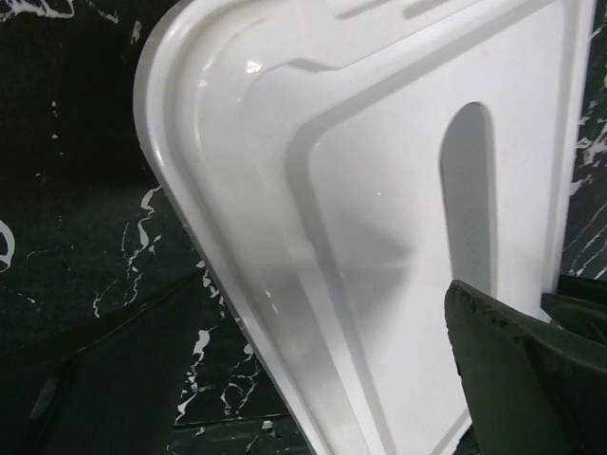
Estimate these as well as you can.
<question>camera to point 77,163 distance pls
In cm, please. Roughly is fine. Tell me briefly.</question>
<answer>Maybe 17 cm.</answer>
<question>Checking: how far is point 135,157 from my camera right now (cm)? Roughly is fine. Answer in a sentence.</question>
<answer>It's roughly 17 cm from the lens.</answer>
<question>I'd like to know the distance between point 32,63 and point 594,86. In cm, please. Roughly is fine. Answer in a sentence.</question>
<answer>I'd say 29 cm.</answer>
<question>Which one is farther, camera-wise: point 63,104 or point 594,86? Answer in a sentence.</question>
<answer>Point 594,86 is deeper.</answer>
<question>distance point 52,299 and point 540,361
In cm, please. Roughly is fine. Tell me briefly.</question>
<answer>About 20 cm, straight-line.</answer>
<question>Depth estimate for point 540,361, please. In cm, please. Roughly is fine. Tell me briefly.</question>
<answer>8 cm.</answer>
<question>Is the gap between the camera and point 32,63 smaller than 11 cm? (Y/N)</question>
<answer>N</answer>
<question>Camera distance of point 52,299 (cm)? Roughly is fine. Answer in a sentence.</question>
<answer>I'd estimate 20 cm.</answer>
